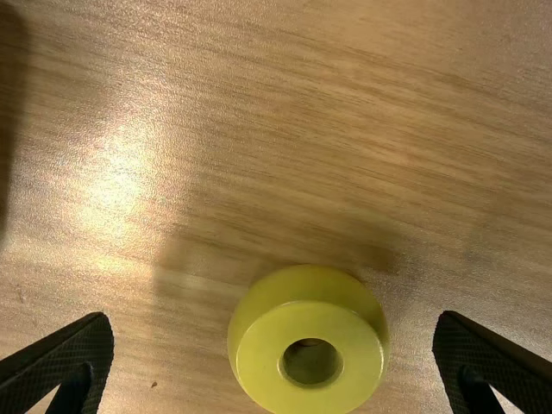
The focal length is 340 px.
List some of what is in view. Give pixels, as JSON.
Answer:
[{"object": "yellow ring", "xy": [261, 364]}]

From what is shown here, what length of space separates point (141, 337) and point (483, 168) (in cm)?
12.5

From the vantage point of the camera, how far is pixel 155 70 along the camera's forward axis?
3.63 inches

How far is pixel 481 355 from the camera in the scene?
0.239 feet

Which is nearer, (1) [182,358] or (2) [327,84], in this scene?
(2) [327,84]

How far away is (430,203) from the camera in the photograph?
101 millimetres

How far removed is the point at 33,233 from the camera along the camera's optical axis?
0.108 metres

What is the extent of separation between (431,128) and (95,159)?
99mm

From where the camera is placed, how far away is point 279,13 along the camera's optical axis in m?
0.087

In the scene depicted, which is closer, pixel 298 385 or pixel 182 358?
pixel 298 385

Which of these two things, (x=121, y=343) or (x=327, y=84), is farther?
(x=121, y=343)

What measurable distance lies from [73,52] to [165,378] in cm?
11.2

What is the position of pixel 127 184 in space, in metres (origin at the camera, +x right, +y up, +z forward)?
(-0.044, 0.007, 0.102)

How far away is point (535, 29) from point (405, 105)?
0.119 ft

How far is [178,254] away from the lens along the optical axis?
10.8cm

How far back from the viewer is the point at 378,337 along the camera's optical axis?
0.300 feet

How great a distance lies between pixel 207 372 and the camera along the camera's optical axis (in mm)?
122

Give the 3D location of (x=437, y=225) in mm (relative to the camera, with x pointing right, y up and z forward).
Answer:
(52, -5, 103)
